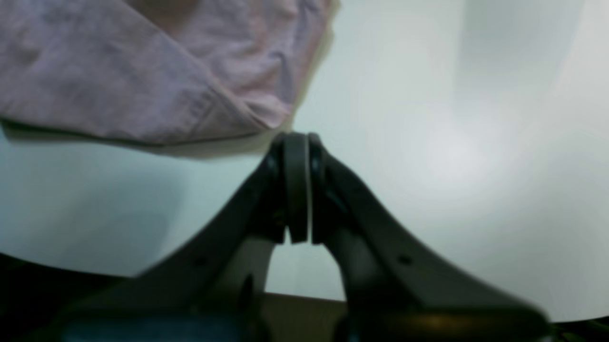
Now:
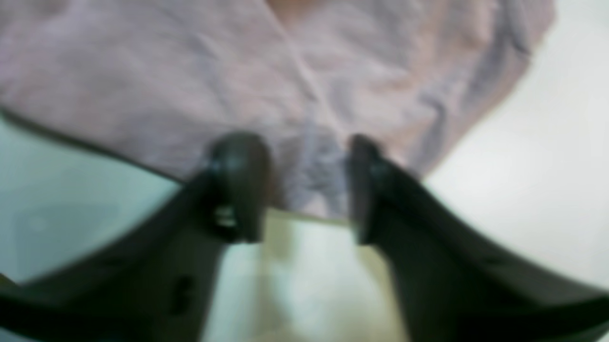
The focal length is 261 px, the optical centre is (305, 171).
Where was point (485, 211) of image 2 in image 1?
[353, 118]
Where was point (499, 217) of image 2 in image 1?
[366, 120]
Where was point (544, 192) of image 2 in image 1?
[391, 95]
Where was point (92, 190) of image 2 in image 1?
[74, 168]
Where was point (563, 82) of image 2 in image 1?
[371, 24]
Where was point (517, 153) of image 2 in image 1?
[359, 74]
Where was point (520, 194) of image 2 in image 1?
[374, 101]
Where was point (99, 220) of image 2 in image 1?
[82, 188]
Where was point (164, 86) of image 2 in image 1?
[108, 83]
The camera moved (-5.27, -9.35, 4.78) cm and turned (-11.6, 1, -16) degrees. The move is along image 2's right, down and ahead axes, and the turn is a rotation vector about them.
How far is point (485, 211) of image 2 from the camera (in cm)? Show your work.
Same point in image 1: (353, 118)
Lens distortion: small
Without the rotation = (353, 118) rotated by (11.6, -1, 16) degrees = (372, 77)
Parallax in y = 77 - 211 = -134 px
Pixels from centre = 77 - 171 = -94 px
Depth = (focal length * move down - pixels from centre * move ahead) / parallax = (261 * (-9.35) - (-94) * 4.78) / (-134) = (-2440.35 - (-449.32)) / (-134) = -1991.03 / (-134) = 14.9 cm
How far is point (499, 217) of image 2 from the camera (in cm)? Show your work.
Same point in image 1: (366, 120)
Lens distortion: small
Without the rotation = (366, 120) rotated by (11.6, -1, 16) degrees = (384, 83)
Parallax in y = 83 - 217 = -134 px
Pixels from centre = 83 - 171 = -88 px
Depth = (focal length * move down - pixels from centre * move ahead) / parallax = (261 * (-9.35) - (-88) * 4.78) / (-134) = (-2440.35 - (-420.64)) / (-134) = -2019.71 / (-134) = 15.1 cm
